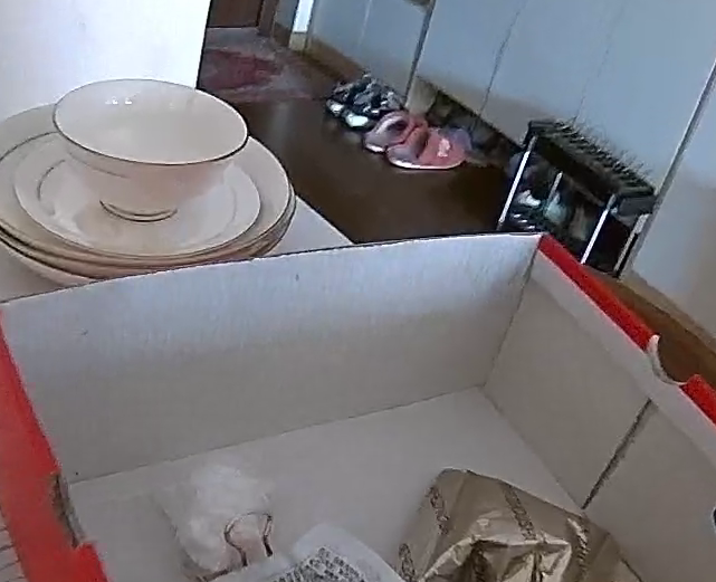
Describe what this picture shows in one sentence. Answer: An open red box with a pale interior holds a few wrapped or crumpled items, with a stack of white dishes behind it and shoes on the floor in the background.
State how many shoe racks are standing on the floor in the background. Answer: There is one rack.
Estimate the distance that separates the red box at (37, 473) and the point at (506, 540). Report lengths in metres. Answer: 0.20
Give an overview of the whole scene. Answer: In the foreground is an open box with red edges and a whitish inside, containing a crumpled brown package and some pale, clear-looking material. Behind it on the left, a white bowl with a dark rim sits on a stack of plates on a white surface. Farther back, shoes and a small black rack stand on a dark floor beside pale panels.
